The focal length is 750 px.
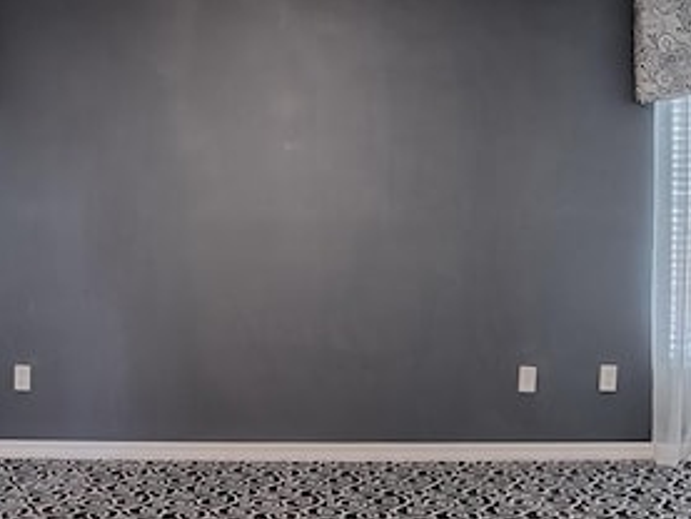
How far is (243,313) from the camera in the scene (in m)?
3.82

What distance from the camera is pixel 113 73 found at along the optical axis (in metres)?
3.80

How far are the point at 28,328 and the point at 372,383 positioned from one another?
1.79 metres

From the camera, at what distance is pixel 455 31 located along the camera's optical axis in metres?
3.84

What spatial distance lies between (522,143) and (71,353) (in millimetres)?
2538

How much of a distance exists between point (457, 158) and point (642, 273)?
1.10 m

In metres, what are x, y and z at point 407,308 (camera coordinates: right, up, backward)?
(0.31, -0.25, -3.84)

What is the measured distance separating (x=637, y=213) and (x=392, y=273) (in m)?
1.27

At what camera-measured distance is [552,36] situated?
385 centimetres

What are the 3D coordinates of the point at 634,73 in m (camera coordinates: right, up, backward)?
(1.43, 0.92, -3.81)

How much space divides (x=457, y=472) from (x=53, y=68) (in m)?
2.85

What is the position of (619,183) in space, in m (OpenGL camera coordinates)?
(1.38, 0.38, -3.85)

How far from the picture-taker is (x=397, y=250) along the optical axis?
384 cm

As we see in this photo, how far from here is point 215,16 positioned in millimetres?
3804

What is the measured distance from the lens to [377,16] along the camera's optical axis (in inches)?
151

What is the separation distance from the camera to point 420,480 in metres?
3.45

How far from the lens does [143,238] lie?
12.5ft

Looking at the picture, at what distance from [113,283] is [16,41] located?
1338 millimetres
